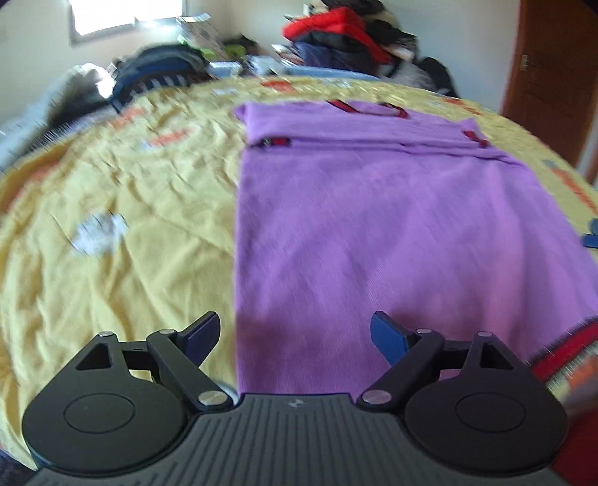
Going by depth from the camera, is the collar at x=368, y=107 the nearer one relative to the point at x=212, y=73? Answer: yes
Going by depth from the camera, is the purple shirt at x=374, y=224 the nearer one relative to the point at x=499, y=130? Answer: yes
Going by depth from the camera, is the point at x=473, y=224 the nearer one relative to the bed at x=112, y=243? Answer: no
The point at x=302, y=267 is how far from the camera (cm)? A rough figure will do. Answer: 20
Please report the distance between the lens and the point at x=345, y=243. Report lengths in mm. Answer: 216
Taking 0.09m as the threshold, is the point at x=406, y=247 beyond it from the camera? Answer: yes
